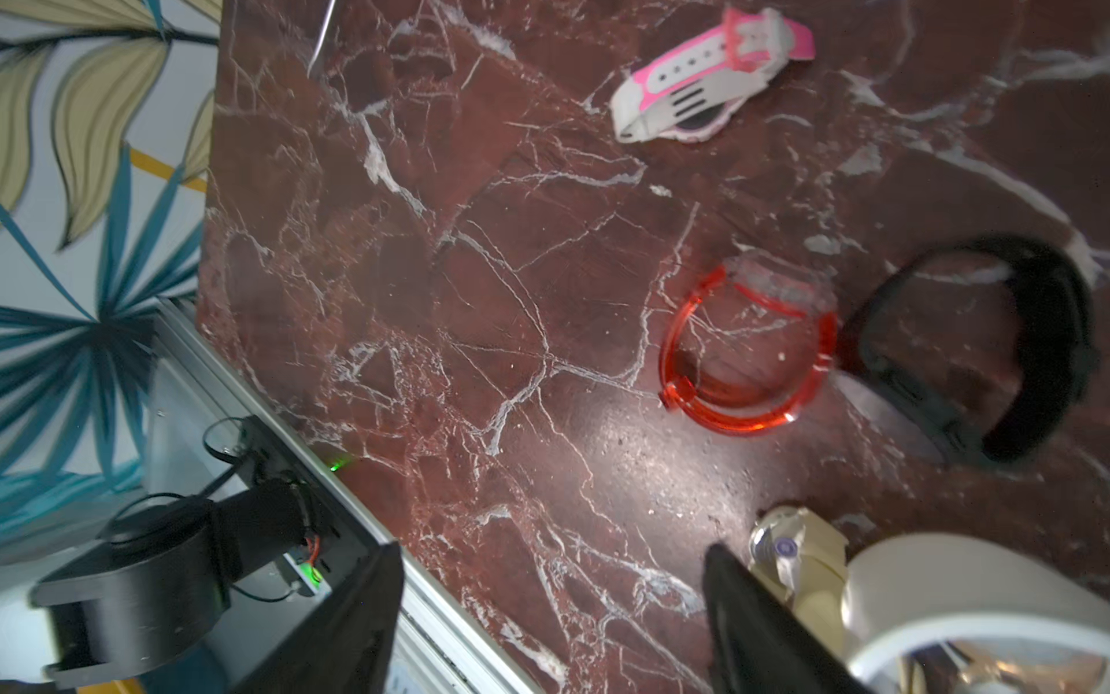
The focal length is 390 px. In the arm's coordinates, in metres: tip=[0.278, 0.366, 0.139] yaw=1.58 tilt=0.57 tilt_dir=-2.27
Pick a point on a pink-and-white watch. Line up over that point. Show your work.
Pink-and-white watch: at (709, 79)
Where the gripper would land: (652, 419)
Gap right in the picture ≈ 0.023 m
Gap up in the picture ≈ 0.143 m
Picture right, in the arm's axes = (cos(yaw), sin(yaw)) = (cos(1.58), sin(1.58)) = (-0.009, 1.000)
Picture up, in the arm's axes = (-sin(yaw), cos(yaw)) = (-1.000, -0.009)
Move = gap right × picture right + gap up × picture up = 0.023 × (-0.009, 1.000) + 0.143 × (-1.000, -0.009) = (-0.143, 0.022) m
New position = tip + move = (0.278, 0.366) + (-0.143, 0.022) = (0.135, 0.388) m
Length of the move = √((-0.143)² + 0.022²) = 0.145 m
Lined up before moving (within 0.02 m)? 0.145 ≥ 0.02, so no
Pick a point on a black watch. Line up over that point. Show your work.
Black watch: at (975, 349)
Where the gripper would land: (652, 419)
Gap right in the picture ≈ 0.120 m
Gap up in the picture ≈ 0.044 m
Picture right, in the arm's axes = (cos(yaw), sin(yaw)) = (cos(1.58), sin(1.58)) = (-0.009, 1.000)
Picture up, in the arm's axes = (-sin(yaw), cos(yaw)) = (-1.000, -0.009)
Move = gap right × picture right + gap up × picture up = 0.120 × (-0.009, 1.000) + 0.044 × (-1.000, -0.009) = (-0.045, 0.120) m
New position = tip + move = (0.278, 0.366) + (-0.045, 0.120) = (0.233, 0.486) m
Length of the move = √((-0.045)² + 0.120²) = 0.128 m
Lined up before moving (within 0.02 m)? 0.128 ≥ 0.02, so no
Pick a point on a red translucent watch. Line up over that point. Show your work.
Red translucent watch: at (751, 355)
Where the gripper would land: (652, 419)
Gap right in the picture ≈ 0.045 m
Gap up in the picture ≈ 0.037 m
Picture right, in the arm's axes = (cos(yaw), sin(yaw)) = (cos(1.58), sin(1.58)) = (-0.009, 1.000)
Picture up, in the arm's axes = (-sin(yaw), cos(yaw)) = (-1.000, -0.009)
Move = gap right × picture right + gap up × picture up = 0.045 × (-0.009, 1.000) + 0.037 × (-1.000, -0.009) = (-0.037, 0.045) m
New position = tip + move = (0.278, 0.366) + (-0.037, 0.045) = (0.241, 0.411) m
Length of the move = √((-0.037)² + 0.045²) = 0.058 m
Lined up before moving (within 0.02 m)? 0.058 ≥ 0.02, so no
